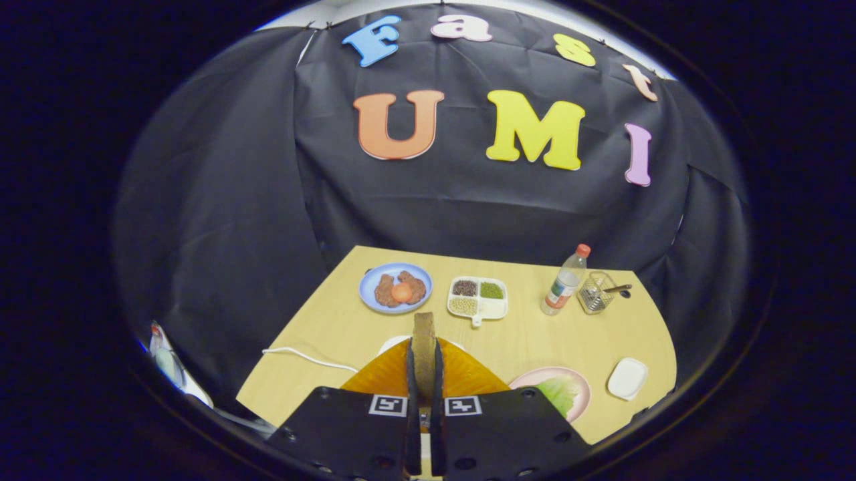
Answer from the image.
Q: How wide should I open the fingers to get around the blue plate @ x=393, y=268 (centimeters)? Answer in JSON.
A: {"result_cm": 20.8}
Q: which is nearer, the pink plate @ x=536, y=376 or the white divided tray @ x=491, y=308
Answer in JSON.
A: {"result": "pink plate"}
